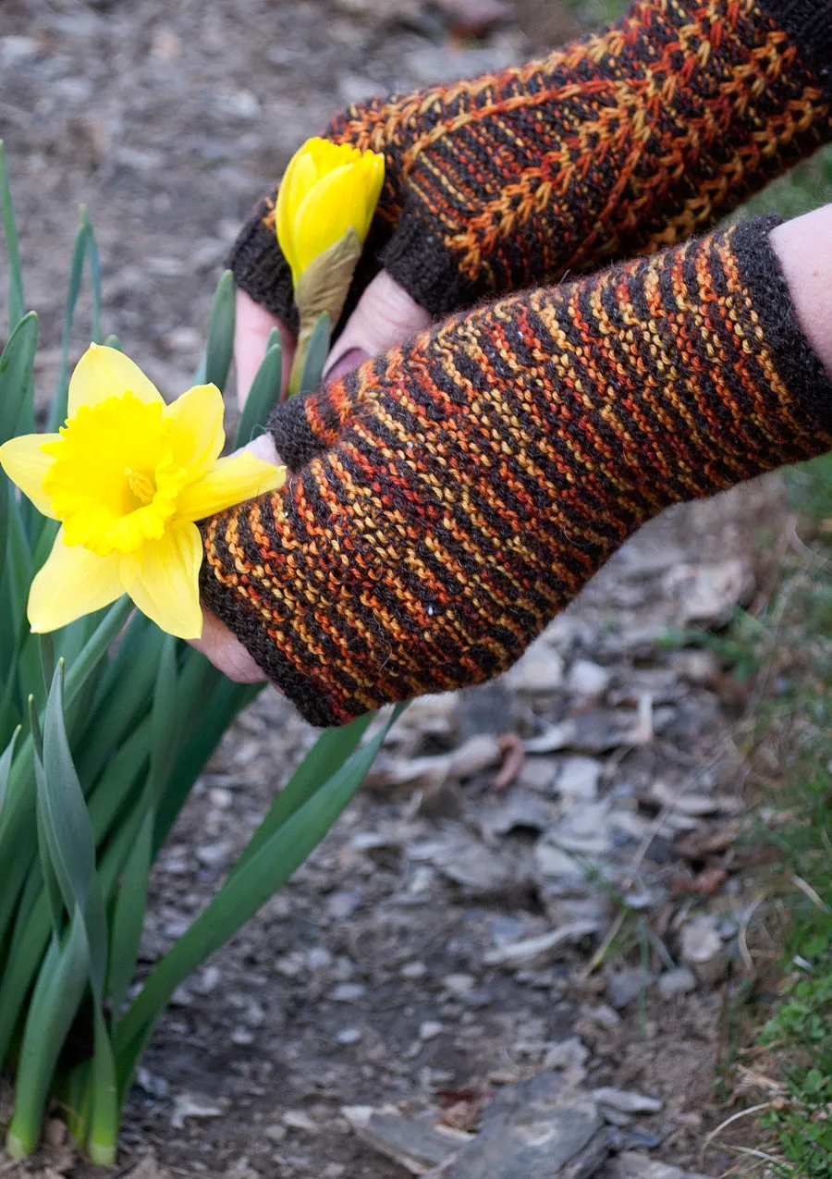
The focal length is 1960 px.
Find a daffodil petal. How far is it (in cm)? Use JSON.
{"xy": [291, 201], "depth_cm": 64.6}
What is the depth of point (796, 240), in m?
0.582
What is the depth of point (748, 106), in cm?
68.0
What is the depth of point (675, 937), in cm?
84.0
